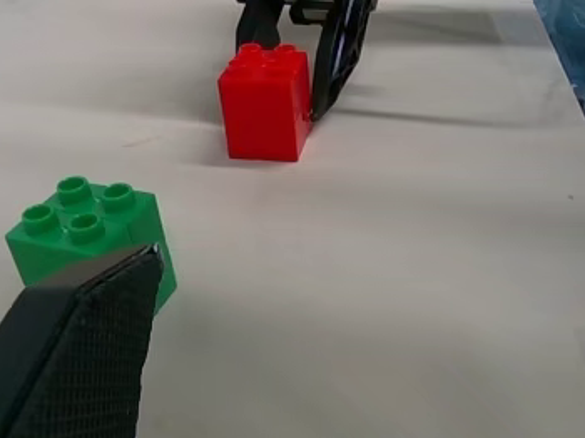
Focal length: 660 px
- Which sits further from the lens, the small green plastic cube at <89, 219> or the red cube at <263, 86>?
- The red cube
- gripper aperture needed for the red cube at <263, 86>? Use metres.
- 0.04 m
